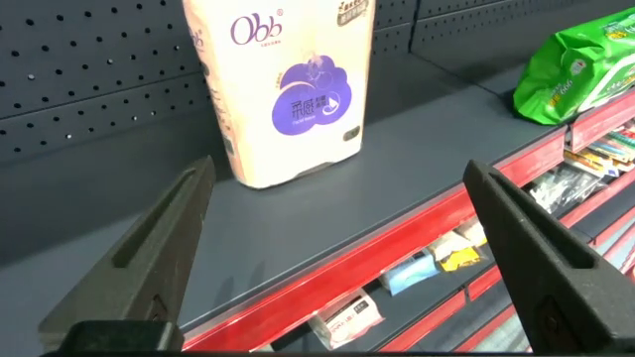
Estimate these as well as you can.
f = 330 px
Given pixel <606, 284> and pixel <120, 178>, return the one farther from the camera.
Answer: pixel <120, 178>
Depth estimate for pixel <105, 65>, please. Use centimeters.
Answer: 40.3 cm
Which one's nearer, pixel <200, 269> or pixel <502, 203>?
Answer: pixel <502, 203>
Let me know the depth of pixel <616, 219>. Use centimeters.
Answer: 125.3 cm
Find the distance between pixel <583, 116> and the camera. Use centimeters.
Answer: 42.2 cm
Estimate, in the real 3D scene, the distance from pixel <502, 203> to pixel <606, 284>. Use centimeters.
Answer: 3.3 cm
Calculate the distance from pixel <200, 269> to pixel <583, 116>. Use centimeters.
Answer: 51.2 cm
